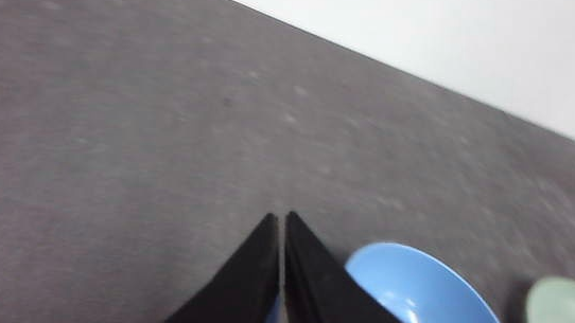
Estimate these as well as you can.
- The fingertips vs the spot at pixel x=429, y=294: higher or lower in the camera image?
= higher
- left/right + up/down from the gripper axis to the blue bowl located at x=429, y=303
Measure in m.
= 0.113 to the right, 0.201 down
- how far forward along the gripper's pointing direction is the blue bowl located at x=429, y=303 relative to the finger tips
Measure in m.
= 0.196
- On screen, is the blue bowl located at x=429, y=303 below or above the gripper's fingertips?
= below
